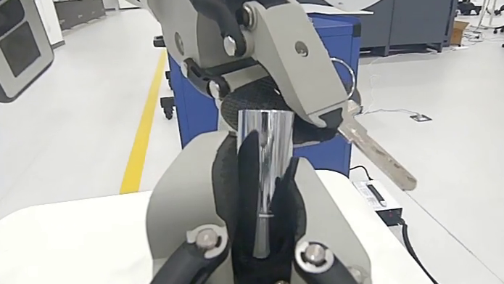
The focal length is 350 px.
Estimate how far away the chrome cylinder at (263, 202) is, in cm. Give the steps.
Actual size ≈ 4.9 cm
Endpoints: (262, 258), (266, 110)
Size in the image = √((266 − 262)² + (258 − 110)²) = 148 px
Distance = focal length × actual size / size in the image = 350 × 4.9 / 148 = 11.6 cm
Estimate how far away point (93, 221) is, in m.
0.548
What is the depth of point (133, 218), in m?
0.551
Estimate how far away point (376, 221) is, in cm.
51.9
